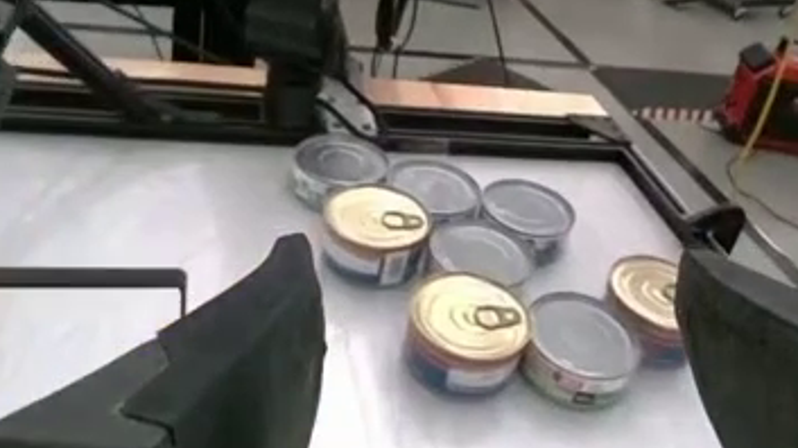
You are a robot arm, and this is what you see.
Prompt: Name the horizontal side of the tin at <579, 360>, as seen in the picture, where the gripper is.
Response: left

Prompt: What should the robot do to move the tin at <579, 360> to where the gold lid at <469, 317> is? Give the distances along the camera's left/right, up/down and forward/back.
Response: left by 75 mm; up by 29 mm; forward by 4 mm

